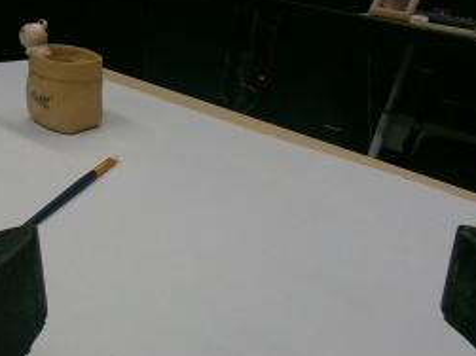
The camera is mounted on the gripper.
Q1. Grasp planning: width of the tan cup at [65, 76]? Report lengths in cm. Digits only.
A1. 7.7

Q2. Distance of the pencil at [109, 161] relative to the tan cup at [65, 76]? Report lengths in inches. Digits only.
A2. 4.1

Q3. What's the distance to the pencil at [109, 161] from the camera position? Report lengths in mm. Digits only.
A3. 387

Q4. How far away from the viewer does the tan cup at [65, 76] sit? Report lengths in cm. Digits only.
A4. 40.9

